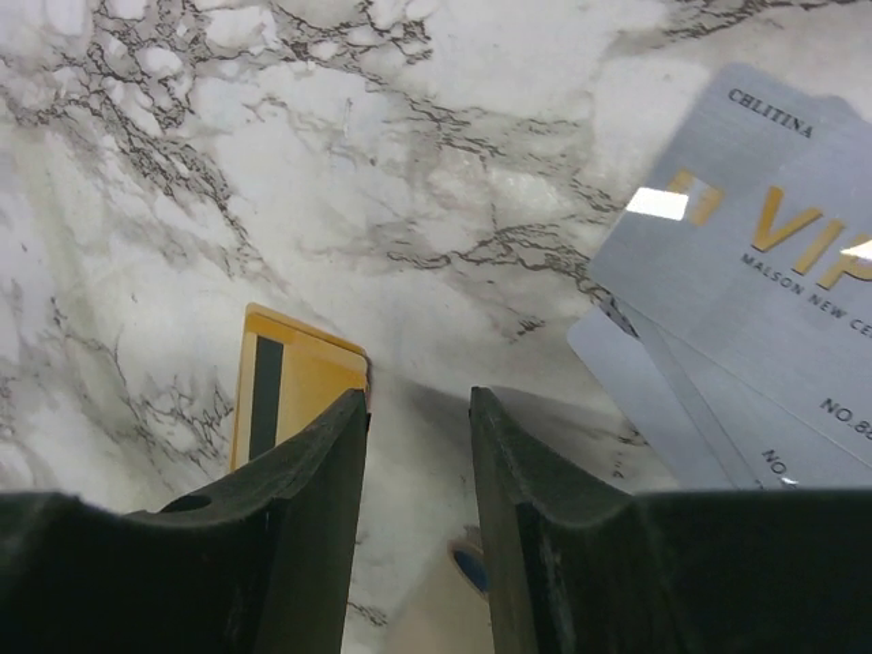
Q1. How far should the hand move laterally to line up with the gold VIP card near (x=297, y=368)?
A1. left 0.042 metres

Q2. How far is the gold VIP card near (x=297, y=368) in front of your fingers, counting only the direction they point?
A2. 0.028 metres

